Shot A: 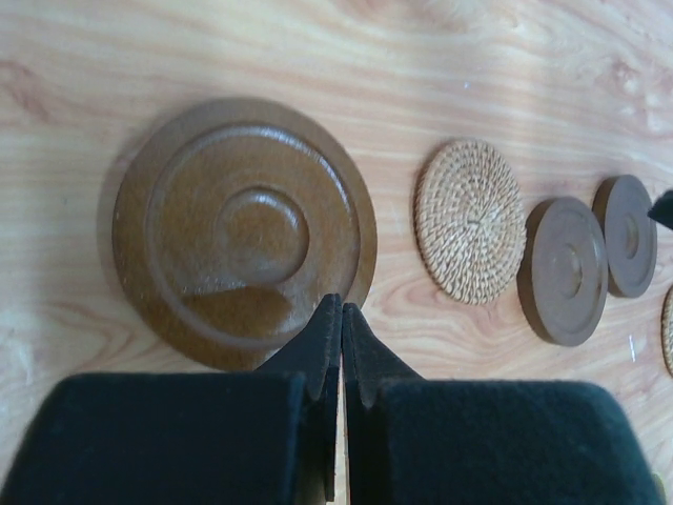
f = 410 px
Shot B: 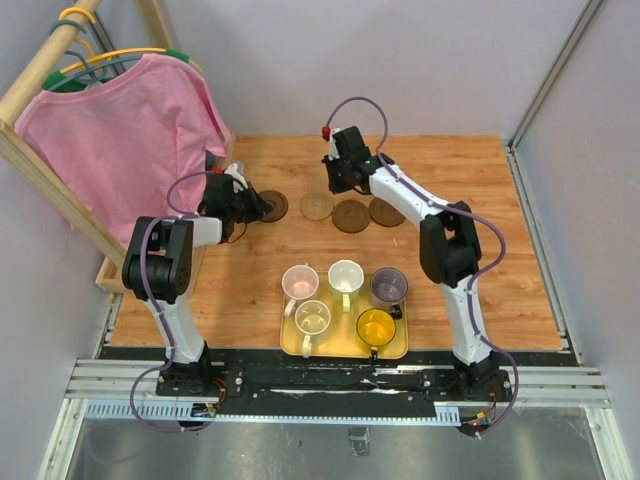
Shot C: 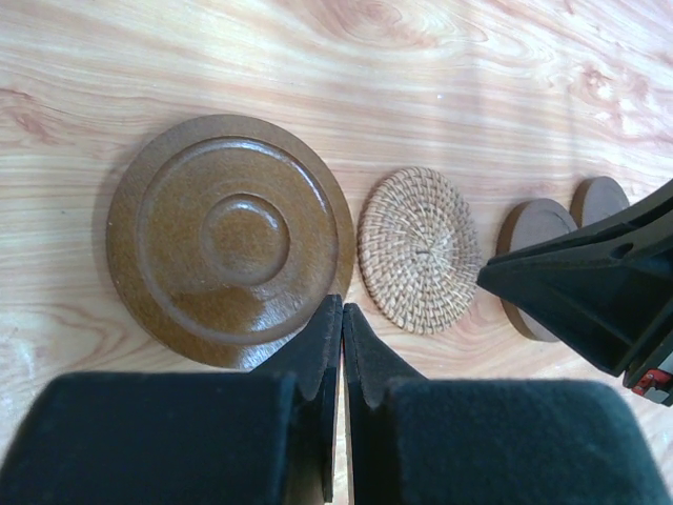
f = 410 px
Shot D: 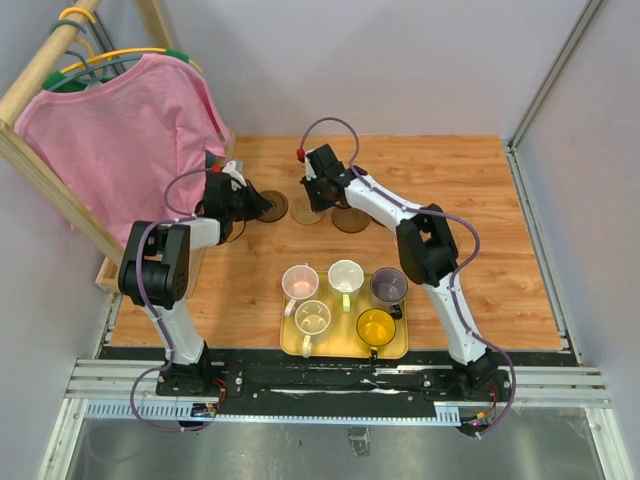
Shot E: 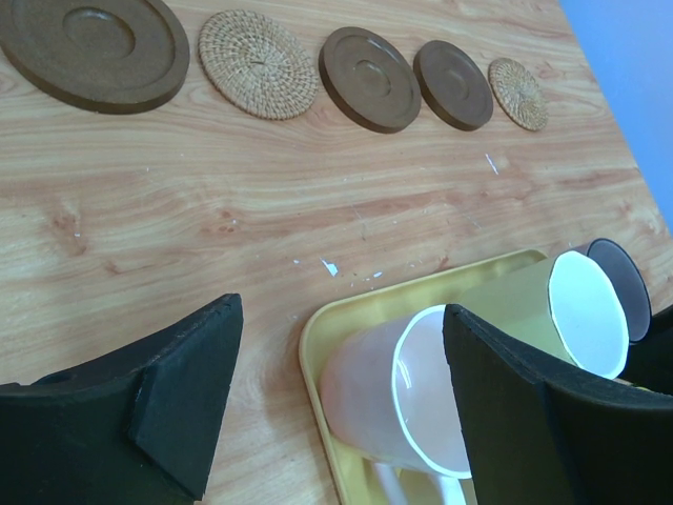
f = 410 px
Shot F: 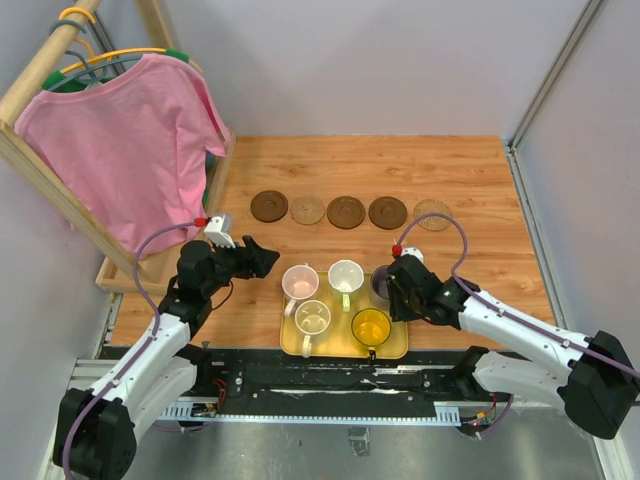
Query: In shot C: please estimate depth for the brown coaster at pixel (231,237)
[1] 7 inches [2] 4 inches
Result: [1]
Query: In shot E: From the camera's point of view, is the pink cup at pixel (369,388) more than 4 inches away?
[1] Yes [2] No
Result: [1]
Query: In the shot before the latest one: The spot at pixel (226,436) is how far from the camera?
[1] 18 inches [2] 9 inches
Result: [2]
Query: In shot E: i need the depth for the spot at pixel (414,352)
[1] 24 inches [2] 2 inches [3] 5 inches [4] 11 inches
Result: [4]
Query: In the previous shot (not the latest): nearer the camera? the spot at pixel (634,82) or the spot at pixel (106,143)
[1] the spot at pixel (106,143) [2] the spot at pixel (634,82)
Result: [1]
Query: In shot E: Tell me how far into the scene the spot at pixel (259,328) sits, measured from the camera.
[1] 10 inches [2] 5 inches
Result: [1]
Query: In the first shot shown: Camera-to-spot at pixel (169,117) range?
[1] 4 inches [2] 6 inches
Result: [2]
